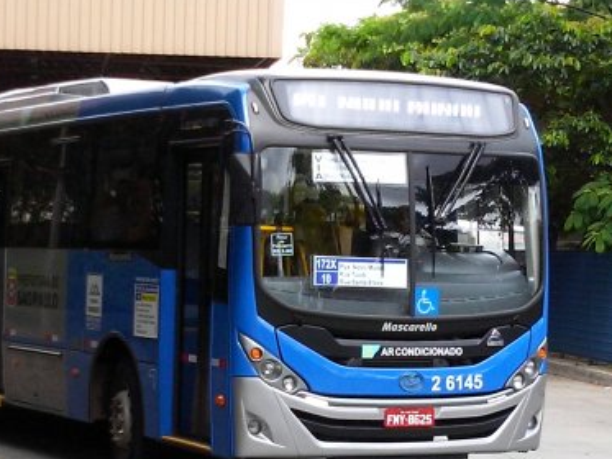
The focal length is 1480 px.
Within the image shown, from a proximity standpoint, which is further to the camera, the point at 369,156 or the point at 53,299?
the point at 53,299

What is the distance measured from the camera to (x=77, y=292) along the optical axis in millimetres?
11978

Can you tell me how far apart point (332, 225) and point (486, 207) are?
1246mm

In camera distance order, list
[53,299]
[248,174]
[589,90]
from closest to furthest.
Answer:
1. [248,174]
2. [53,299]
3. [589,90]

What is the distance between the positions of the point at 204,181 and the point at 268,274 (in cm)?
104

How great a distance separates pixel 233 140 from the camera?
32.4 feet

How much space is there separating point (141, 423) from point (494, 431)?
2.59m

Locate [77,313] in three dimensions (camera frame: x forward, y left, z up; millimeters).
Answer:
(11970, 1852, -686)

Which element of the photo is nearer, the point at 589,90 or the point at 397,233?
the point at 397,233

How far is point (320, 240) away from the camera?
9.90m

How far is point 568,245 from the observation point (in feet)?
106

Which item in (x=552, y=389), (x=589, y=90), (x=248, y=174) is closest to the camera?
(x=248, y=174)

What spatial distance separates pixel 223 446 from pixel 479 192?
2.56 metres

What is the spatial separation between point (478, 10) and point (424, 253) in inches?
725

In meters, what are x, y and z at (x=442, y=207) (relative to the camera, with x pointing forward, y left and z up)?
(10.28, -0.94, 0.15)

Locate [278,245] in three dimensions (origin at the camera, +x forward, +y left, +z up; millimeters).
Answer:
(9819, 185, -103)

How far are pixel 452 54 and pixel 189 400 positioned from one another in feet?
52.4

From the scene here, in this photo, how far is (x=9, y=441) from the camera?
14.0 metres

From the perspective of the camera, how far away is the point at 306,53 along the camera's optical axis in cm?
3318

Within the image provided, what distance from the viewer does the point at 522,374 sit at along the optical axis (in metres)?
10.6

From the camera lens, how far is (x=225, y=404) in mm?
9854

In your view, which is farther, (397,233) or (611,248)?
(611,248)

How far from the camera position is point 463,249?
10.4 m
